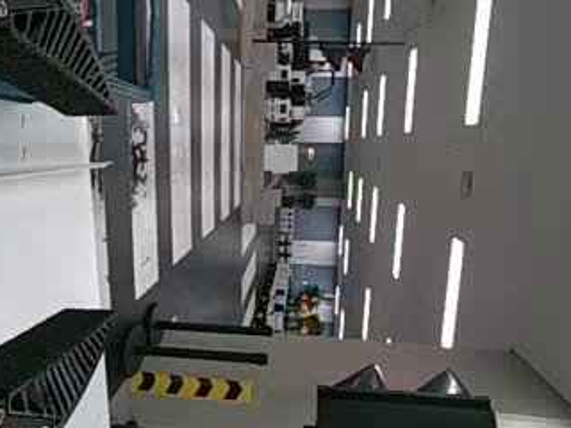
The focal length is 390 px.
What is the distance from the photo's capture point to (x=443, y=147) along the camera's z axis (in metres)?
4.68

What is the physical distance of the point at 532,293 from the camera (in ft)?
9.29

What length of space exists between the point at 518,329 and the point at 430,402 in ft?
5.70

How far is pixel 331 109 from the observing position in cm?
1300.8

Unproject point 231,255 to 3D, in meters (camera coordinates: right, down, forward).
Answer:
(-0.831, 0.631, 5.812)

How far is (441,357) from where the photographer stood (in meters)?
2.91

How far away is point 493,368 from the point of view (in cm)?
277.6

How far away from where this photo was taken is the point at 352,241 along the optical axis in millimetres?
11537

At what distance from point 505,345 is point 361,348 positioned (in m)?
1.14

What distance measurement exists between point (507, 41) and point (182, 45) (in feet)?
8.86

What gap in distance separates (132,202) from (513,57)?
3150 mm

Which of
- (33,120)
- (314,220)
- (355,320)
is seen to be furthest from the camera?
(314,220)

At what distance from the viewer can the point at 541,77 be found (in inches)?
112.04

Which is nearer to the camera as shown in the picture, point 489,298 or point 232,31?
point 489,298

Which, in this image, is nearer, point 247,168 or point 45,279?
point 45,279

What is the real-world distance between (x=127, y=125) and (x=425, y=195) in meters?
4.13

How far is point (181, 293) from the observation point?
134.94 inches

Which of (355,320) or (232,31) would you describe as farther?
(355,320)

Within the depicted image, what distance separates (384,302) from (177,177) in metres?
5.25

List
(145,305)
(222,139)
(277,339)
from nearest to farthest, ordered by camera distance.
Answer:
(145,305) → (277,339) → (222,139)

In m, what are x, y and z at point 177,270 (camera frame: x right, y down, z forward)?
(-0.947, 0.491, 3.323)

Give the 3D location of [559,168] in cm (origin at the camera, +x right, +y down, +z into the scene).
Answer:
(175.1, -29.4, 261.7)

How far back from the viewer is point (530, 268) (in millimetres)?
2877
